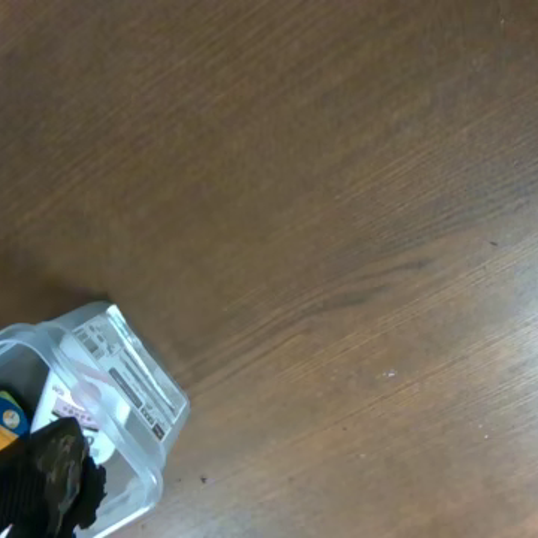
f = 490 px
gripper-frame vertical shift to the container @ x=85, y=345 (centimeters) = 9.8 down
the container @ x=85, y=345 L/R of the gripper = left
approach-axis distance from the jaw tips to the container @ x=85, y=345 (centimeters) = 17.9
